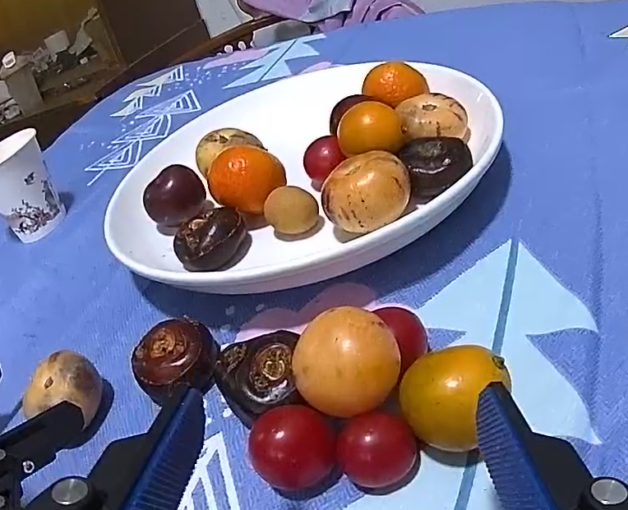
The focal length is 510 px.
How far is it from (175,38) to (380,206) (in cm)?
134.0

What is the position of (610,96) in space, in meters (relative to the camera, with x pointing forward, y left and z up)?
(0.324, -0.223, 0.122)

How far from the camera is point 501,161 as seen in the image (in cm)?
29.6

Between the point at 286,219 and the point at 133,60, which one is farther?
the point at 133,60

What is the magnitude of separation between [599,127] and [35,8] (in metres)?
1.643

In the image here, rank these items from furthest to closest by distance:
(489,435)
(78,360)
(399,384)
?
(78,360) > (399,384) > (489,435)

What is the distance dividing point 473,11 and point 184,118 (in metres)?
0.355

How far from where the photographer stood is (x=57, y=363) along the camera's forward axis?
0.216 metres

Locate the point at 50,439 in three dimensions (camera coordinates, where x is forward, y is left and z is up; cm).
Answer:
(17.3, 10.6, -7.3)

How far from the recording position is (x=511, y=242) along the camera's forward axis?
0.785ft

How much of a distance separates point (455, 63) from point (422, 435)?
0.371 meters

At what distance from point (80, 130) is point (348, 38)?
364 millimetres

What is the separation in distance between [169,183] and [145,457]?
9.28 inches

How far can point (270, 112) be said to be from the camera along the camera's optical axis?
404mm

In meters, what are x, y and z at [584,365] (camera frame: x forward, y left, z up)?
(0.173, -0.105, -0.043)

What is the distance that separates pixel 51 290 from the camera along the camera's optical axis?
331 millimetres

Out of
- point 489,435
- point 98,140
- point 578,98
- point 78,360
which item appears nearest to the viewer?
point 489,435

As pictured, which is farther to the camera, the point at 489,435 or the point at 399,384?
the point at 399,384

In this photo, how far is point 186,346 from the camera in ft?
0.723

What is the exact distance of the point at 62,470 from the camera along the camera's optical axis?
207mm

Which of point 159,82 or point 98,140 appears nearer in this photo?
point 98,140

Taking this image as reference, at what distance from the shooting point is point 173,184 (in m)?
0.302

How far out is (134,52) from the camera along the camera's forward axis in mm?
1219
